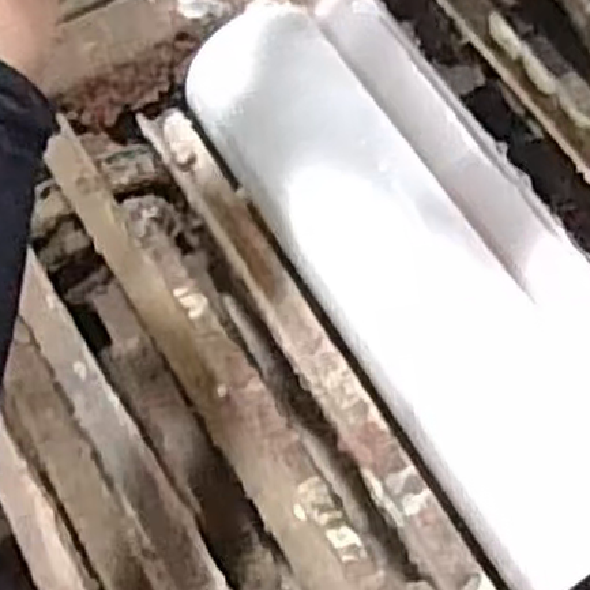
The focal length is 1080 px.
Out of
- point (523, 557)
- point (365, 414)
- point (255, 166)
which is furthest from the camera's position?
point (255, 166)

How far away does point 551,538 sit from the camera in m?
0.625

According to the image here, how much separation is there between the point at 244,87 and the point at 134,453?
10.96 inches

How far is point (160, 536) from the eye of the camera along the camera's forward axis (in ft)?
2.121

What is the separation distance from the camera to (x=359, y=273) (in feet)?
2.339

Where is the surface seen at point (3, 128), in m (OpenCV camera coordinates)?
(-0.085, -0.049, 0.328)

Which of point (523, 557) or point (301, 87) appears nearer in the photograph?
point (523, 557)

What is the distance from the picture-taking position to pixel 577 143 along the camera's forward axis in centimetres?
75.3

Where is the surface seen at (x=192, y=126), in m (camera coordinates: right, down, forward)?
(-0.075, -0.125, 0.819)

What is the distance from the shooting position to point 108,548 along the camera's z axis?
0.693 m

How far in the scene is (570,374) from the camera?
0.682m

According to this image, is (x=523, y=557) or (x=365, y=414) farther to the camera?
(x=365, y=414)

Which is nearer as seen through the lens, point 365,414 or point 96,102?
point 365,414

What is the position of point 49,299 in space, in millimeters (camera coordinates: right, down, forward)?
(-160, 3, 720)

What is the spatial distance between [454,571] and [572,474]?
3.69 inches

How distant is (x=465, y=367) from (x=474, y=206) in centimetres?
11.5

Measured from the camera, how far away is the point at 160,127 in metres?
0.817

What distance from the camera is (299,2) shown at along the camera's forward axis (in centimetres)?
81.7

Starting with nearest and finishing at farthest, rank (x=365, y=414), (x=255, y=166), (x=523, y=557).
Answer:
(x=523, y=557), (x=365, y=414), (x=255, y=166)

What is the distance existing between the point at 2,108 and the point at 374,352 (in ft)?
1.353

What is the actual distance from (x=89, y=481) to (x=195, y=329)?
121 mm

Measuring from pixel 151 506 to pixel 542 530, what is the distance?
0.235m

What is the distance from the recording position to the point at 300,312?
0.743 m
